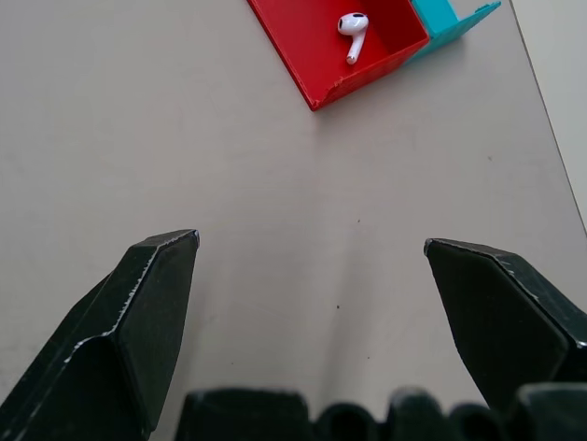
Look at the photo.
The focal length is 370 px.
What distance is pixel (459, 13) from the camera at? Round it. Its depth is about 11 in.
What distance separates pixel (314, 322) from the camera? Round it. Pixel (314, 322) sits about 7 in away.
the camera and pixel (187, 85) less than 3.7 in apart? No
Would you say pixel (125, 289) or pixel (417, 72) is farther from the camera? Pixel (417, 72) is the farther one.
Pixel (314, 322) from pixel (459, 13), distance? Round it. Close to 10 in.
Let me know the depth of pixel (344, 253). Round it. I'd say 8 in.
Please verify whether the lens is less than 4 in from pixel (120, 391). Yes
